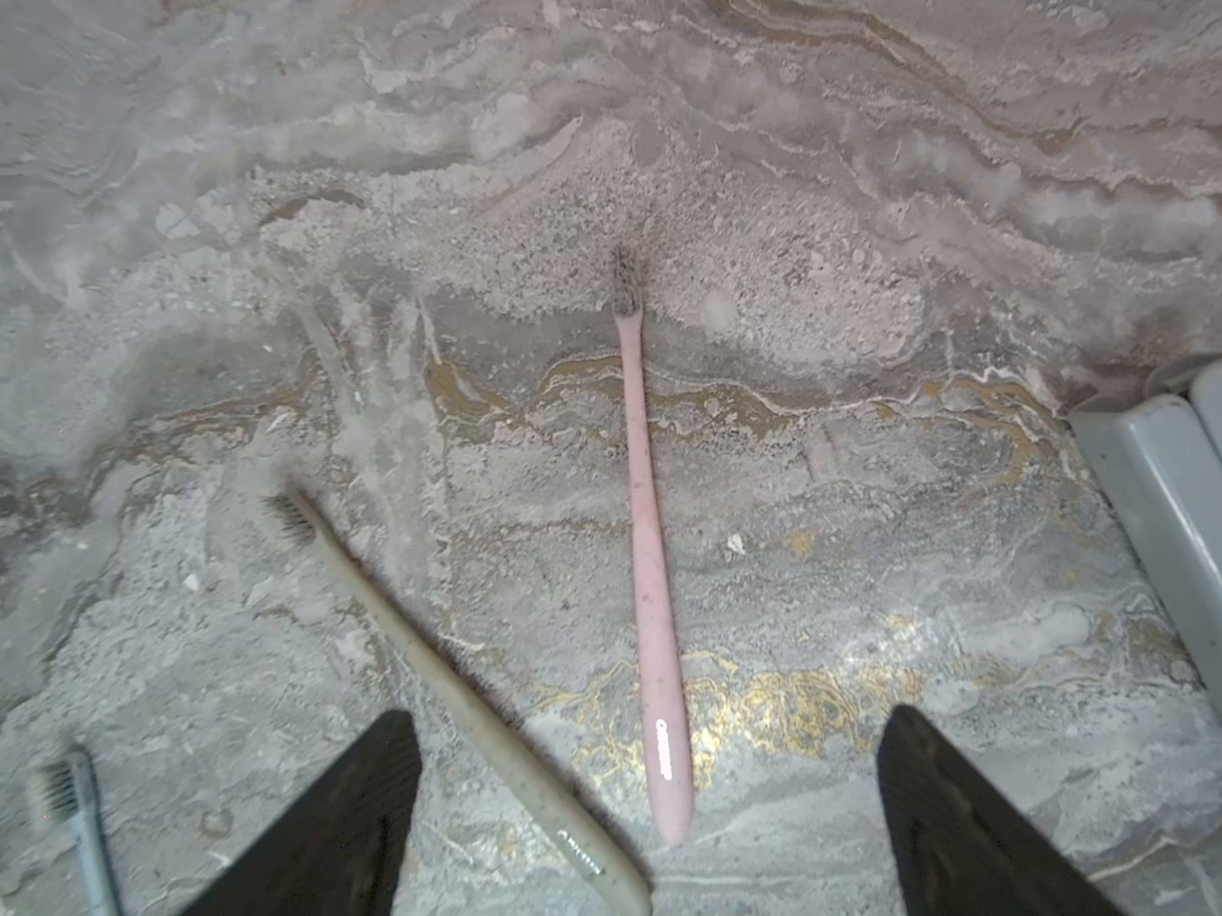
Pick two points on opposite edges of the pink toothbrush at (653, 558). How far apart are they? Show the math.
Physical size: about 18.9 cm
Opposite edges: (632, 250), (673, 845)
Apparent size = sqrt((673 - 632)^2 + (845 - 250)^2) = 596 px
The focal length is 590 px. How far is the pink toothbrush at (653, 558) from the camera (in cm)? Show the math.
Distance from the camera = focal length * physical size / apparent size = 590 * 18.9 / 596 = 18.7 cm
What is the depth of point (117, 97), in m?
0.212
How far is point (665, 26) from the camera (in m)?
0.192
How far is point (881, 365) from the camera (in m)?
0.190
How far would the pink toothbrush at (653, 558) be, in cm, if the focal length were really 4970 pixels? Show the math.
Distance from the camera = focal length * physical size / apparent size = 4970 * 18.9 / 596 = 157.6 cm
